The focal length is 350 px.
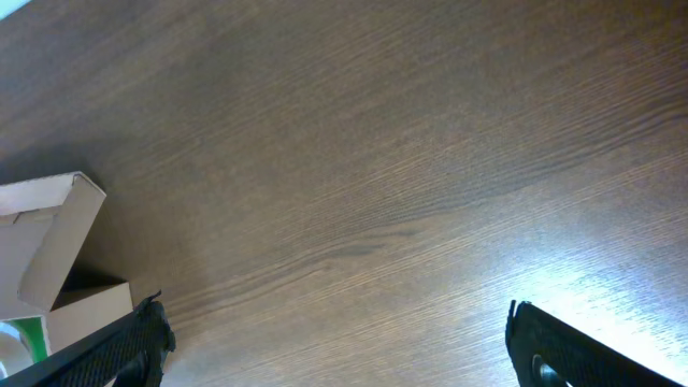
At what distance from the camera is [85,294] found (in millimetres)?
370

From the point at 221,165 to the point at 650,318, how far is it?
45.1 centimetres

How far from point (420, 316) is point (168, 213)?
0.980 ft

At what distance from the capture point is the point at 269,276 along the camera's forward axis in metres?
0.379

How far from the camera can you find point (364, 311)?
1.198ft

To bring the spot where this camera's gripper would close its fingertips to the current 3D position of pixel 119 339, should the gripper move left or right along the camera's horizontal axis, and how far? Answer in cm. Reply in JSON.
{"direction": "left", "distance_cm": 4.7}

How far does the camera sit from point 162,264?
0.397 metres

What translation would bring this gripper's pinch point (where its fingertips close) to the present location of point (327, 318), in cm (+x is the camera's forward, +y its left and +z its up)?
(27.7, 1.4, -10.0)

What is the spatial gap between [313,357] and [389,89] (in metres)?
0.294

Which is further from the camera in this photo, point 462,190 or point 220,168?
point 220,168

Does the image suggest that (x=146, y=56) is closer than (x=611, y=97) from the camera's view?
No

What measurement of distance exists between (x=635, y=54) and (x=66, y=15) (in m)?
0.604

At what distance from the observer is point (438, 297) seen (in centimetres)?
35.3

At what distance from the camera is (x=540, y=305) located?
0.339m

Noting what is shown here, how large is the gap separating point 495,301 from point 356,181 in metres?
0.183

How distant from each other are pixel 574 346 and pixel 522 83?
1.060ft

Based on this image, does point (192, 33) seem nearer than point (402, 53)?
No

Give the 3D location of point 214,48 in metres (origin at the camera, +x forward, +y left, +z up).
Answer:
(0.378, 0.138, 0.156)

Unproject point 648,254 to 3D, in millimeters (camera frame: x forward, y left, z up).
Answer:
(324, -288, -58)

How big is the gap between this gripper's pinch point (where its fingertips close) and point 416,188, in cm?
27.1

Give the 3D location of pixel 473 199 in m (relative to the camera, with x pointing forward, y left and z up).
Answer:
(0.345, -0.131, -0.007)

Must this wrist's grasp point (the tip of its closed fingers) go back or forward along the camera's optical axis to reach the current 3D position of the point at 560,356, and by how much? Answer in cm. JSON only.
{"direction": "back", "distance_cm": 2.1}

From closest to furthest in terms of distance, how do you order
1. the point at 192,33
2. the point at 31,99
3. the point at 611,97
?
the point at 611,97
the point at 192,33
the point at 31,99

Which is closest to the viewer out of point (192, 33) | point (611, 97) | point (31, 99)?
point (611, 97)

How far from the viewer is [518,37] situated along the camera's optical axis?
1.091 feet

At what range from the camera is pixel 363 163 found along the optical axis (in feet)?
1.177

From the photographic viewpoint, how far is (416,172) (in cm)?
35.2
